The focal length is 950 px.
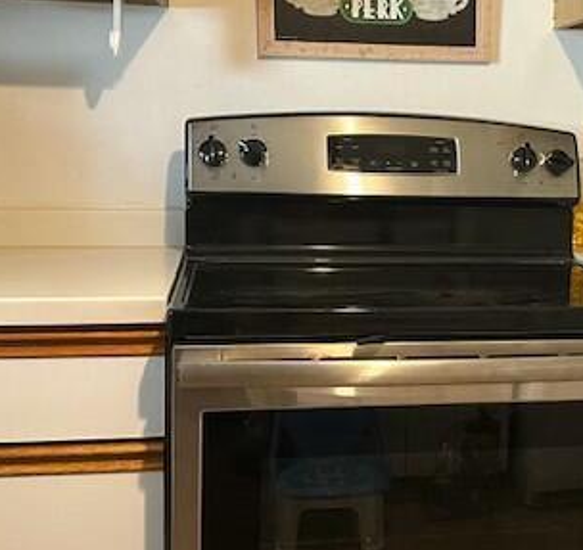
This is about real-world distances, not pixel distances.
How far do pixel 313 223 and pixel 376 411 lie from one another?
1.73 ft

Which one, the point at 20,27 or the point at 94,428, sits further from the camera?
the point at 20,27

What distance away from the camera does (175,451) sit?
1.25 meters

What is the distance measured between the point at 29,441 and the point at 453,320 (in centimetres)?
60

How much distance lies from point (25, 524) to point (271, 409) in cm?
39

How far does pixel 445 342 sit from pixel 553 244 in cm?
59

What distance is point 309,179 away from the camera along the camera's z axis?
1.69 meters

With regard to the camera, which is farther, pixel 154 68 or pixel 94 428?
pixel 154 68

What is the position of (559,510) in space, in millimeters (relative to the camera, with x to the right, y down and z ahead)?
(384, 338, 1347)

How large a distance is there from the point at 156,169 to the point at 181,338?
0.72 metres

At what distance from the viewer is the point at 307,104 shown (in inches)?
75.1

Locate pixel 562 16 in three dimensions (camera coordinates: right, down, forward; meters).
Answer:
(0.55, -0.52, 1.90)

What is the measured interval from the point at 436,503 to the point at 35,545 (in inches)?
22.1

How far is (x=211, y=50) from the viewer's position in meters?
1.87

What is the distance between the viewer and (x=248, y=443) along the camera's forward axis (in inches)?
49.4

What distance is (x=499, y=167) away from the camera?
5.69 ft

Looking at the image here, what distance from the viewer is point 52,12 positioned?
1834mm

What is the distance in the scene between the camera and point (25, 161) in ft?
6.11

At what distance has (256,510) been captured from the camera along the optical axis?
1274 millimetres

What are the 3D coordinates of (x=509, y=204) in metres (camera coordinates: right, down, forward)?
(0.40, -0.13, 1.75)
